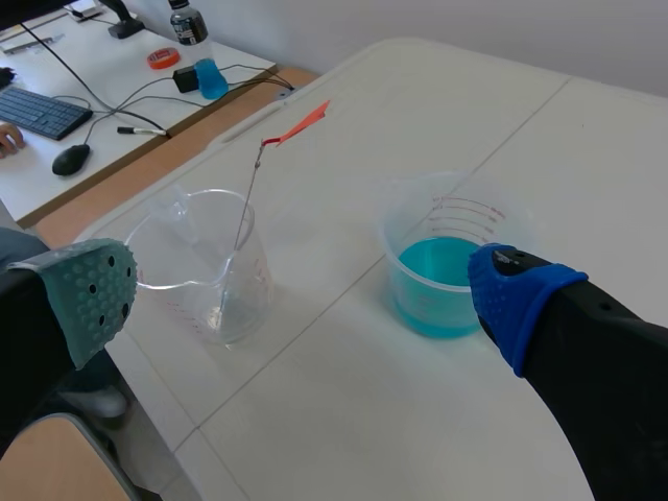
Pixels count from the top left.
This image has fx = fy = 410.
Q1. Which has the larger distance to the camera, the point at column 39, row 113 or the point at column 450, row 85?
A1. point at column 39, row 113

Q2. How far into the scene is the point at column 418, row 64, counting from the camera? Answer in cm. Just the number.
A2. 55.0

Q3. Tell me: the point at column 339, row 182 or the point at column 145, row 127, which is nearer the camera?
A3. point at column 339, row 182

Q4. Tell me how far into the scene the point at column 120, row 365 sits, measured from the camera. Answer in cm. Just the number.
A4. 32.8

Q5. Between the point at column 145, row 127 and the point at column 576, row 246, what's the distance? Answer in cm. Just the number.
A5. 92.8

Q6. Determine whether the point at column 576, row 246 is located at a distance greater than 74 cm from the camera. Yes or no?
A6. No.

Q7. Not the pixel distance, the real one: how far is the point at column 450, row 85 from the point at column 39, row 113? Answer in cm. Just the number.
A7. 107.8

